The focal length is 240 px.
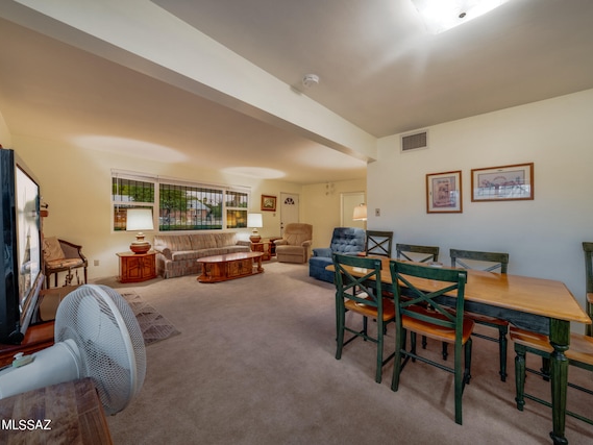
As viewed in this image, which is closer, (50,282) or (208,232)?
(50,282)

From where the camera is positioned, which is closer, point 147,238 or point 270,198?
point 147,238

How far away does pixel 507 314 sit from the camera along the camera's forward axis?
142 cm

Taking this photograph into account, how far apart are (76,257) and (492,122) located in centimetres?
614

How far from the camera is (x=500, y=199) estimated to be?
2737 mm

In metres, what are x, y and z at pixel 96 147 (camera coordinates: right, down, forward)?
(-3.44, -1.29, 4.15)

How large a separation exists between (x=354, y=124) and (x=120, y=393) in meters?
3.25

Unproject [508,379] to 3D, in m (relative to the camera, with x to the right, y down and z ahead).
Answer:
(1.52, 1.14, 1.77)

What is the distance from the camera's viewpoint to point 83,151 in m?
4.18

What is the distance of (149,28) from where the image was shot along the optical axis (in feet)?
4.60

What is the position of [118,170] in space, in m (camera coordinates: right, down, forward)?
(-3.36, -0.98, 4.54)

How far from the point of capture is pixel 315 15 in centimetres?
147

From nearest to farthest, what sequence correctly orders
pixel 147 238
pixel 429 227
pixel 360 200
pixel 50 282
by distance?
pixel 429 227
pixel 50 282
pixel 147 238
pixel 360 200

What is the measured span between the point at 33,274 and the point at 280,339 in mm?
1849

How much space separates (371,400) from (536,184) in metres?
2.71

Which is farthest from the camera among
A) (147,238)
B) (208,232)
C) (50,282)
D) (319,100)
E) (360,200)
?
(360,200)

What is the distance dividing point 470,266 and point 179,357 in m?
3.20

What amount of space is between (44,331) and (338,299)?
1742 millimetres

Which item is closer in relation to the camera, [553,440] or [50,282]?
[553,440]

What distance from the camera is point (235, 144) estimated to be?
3.90 metres

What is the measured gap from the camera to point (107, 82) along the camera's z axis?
7.12ft

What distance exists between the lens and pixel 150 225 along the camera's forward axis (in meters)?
4.40

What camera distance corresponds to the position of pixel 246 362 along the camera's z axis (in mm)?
1969
